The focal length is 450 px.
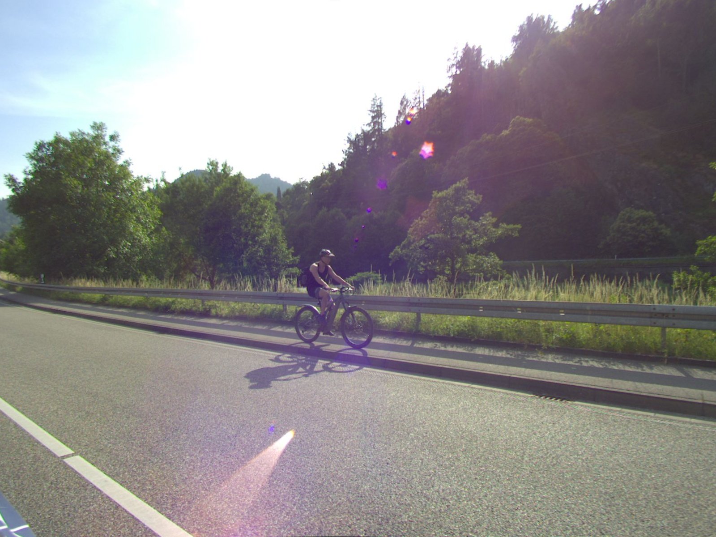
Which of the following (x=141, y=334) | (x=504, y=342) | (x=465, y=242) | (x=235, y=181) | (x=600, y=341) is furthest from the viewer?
(x=235, y=181)

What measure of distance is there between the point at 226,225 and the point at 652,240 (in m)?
64.6

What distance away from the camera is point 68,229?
93.9 feet

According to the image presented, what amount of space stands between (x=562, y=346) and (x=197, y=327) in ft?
29.1

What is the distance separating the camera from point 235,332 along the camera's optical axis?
10.5 meters

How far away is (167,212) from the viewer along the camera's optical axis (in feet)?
140

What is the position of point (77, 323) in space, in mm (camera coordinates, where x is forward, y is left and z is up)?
(14818, 9585, -1816)

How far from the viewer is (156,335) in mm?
11372

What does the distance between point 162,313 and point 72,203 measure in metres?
18.2

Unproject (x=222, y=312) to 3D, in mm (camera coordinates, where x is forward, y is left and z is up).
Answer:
(13587, 4204, -1326)

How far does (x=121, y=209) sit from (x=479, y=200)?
80.6 feet

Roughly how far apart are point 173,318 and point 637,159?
287 ft

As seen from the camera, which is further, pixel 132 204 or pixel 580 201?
pixel 580 201

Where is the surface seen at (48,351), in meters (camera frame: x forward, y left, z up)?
(9.04, 6.47, -1.68)

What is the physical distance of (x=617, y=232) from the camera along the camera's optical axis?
74515 millimetres

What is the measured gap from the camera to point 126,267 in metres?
30.3

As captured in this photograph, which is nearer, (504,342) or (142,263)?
(504,342)

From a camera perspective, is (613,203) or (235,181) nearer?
(235,181)

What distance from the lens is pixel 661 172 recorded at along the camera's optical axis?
75781mm

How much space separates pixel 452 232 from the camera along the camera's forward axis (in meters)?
27.8

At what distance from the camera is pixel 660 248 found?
70544mm

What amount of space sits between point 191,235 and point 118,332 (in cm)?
3459

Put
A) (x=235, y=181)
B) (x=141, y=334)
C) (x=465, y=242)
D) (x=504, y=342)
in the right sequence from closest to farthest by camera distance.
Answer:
(x=504, y=342), (x=141, y=334), (x=465, y=242), (x=235, y=181)
